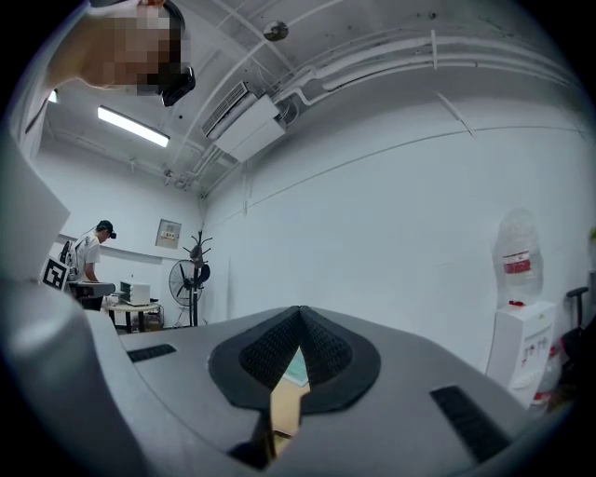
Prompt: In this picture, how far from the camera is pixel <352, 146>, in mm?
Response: 1182 mm

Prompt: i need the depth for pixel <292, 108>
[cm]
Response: 146.1 cm

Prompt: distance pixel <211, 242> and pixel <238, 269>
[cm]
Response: 116.8 cm

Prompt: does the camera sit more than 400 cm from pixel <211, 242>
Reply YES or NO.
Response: NO

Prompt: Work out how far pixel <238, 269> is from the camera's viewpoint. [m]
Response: 1.757 m

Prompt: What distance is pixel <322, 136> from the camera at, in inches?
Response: 56.2 in

